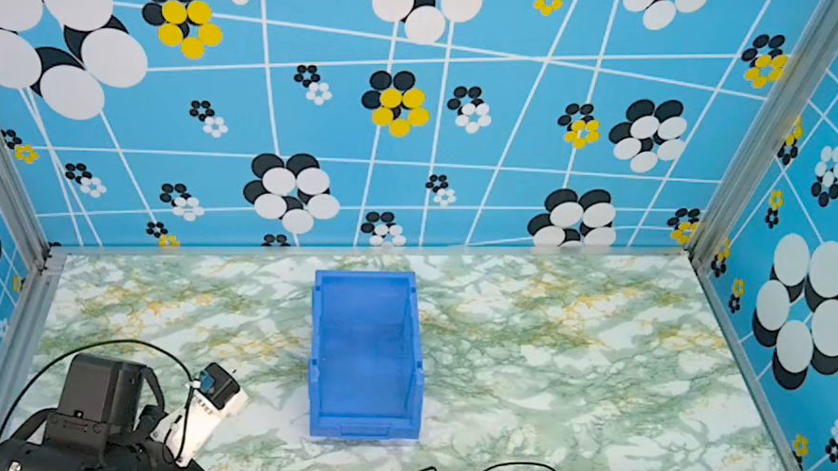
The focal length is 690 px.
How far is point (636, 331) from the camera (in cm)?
111.6
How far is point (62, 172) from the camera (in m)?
1.141
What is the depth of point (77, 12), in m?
0.947
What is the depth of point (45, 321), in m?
1.138
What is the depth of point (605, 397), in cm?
103.1
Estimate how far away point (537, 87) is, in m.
1.027
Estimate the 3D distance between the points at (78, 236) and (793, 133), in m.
1.166
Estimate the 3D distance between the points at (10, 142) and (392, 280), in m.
0.638
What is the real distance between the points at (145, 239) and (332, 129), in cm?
40.7
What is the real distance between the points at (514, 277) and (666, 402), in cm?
31.1
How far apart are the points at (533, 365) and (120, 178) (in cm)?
73.4
